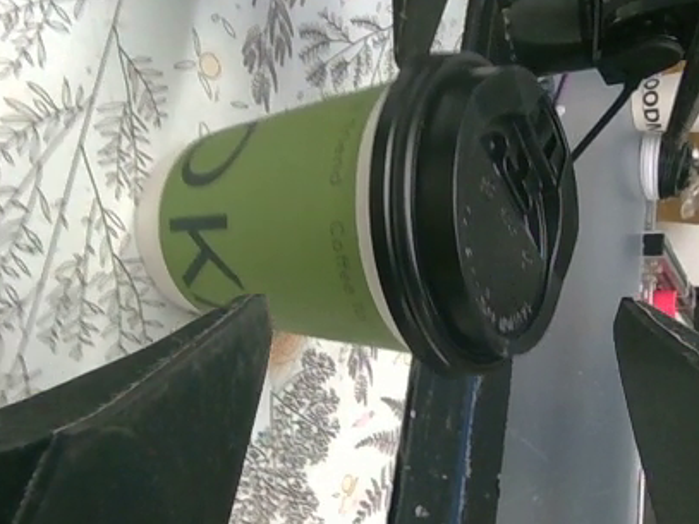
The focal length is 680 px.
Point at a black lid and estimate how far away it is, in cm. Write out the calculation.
Location: (471, 165)
Endpoints: (466, 53), (482, 371)
Size in the image = √((482 − 466)² + (371 − 53)²) = 318 px
Actual size ≈ 8.2 cm
Depth = focal length × actual size ÷ size in the image = 680 × 8.2 ÷ 318 = 17.5 cm
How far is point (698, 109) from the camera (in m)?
0.183
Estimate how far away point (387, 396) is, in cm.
33.3
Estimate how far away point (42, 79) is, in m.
0.189
